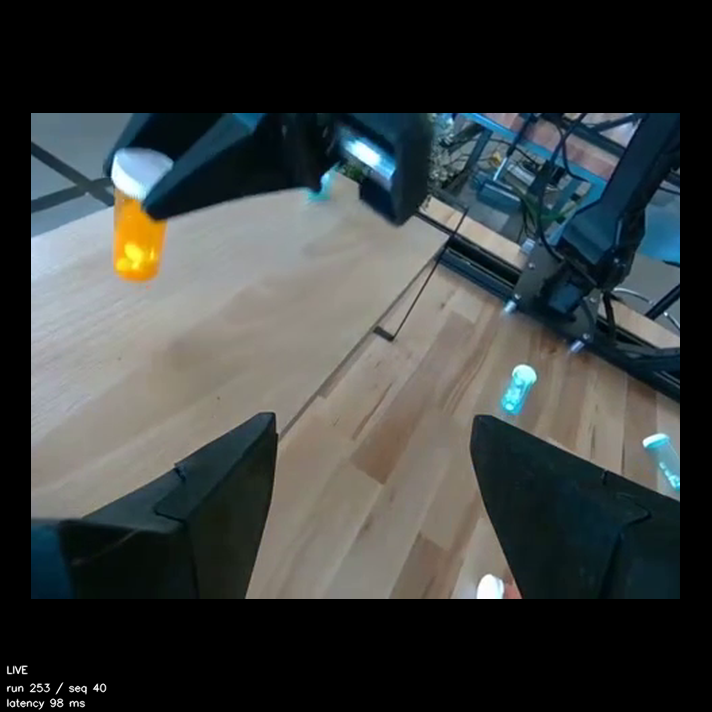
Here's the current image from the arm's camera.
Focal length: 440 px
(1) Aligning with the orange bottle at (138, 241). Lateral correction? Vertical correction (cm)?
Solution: 10.6 to the left and 3.8 up
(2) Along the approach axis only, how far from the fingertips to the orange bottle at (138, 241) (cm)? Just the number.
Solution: 11.3
